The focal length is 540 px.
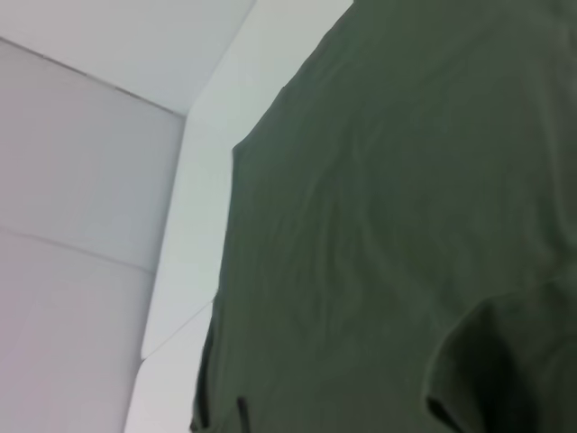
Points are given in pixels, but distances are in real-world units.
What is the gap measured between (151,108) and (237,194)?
57.0 centimetres

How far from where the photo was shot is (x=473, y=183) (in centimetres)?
33.9

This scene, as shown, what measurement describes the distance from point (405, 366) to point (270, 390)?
17.9cm

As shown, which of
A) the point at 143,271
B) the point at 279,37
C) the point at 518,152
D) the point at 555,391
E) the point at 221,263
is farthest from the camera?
the point at 143,271

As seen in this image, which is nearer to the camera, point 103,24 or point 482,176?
point 482,176

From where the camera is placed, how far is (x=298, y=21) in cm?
76.2

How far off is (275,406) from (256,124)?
1.390 feet

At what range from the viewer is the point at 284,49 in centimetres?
78.1

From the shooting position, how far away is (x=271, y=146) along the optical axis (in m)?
0.68

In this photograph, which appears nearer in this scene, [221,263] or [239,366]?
[239,366]

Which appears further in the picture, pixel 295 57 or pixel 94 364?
pixel 94 364

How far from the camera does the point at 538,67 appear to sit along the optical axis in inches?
12.73

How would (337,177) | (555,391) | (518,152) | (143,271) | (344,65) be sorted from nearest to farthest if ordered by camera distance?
(555,391) → (518,152) → (337,177) → (344,65) → (143,271)

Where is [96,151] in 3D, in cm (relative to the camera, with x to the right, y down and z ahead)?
(-39.3, -13.3, 109.6)

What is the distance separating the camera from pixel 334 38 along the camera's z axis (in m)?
0.61

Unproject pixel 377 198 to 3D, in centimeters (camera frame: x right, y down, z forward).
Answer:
(6.6, -1.5, 43.0)

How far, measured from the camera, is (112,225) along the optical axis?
104.4cm

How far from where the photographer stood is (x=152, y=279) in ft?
3.41

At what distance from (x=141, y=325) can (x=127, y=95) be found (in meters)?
0.51

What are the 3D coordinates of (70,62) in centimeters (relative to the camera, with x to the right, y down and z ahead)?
(-45.7, -31.8, 113.0)

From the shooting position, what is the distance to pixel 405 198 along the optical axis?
15.65 inches

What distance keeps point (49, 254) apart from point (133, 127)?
1.129 feet

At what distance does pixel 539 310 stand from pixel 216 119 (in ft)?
2.68
